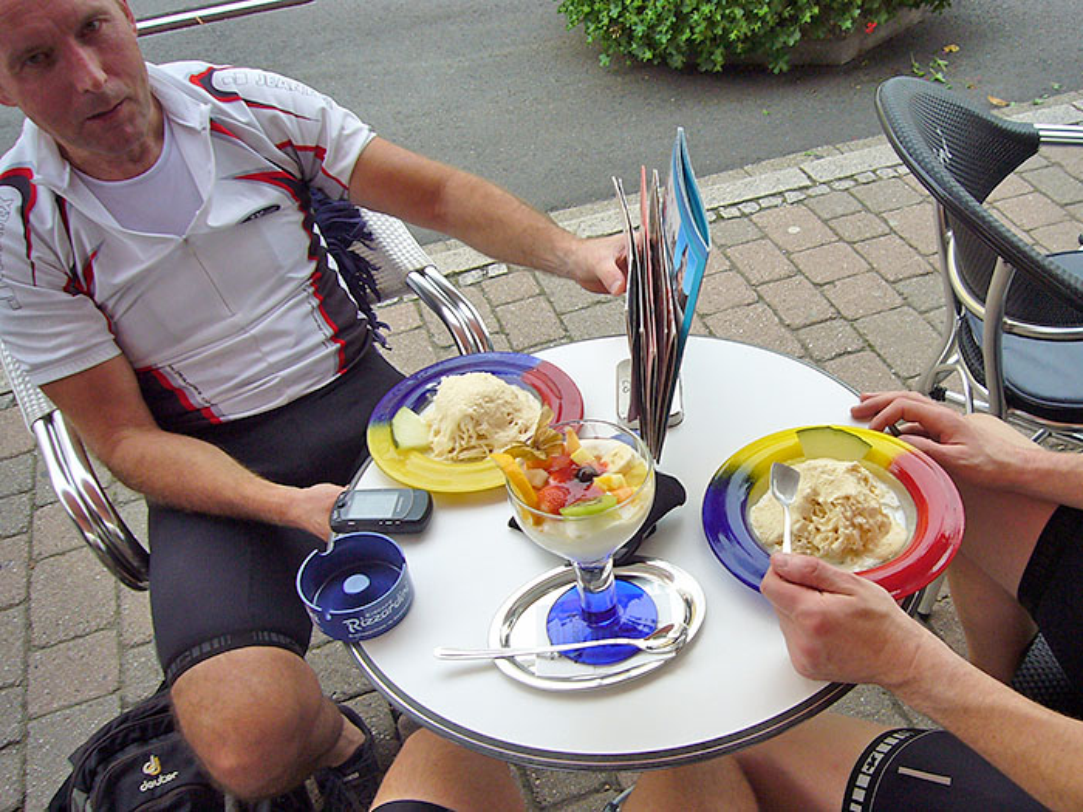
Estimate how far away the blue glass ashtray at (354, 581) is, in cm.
83.3
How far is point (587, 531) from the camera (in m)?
0.66
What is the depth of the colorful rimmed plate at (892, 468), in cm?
83.1
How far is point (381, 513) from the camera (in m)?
0.93
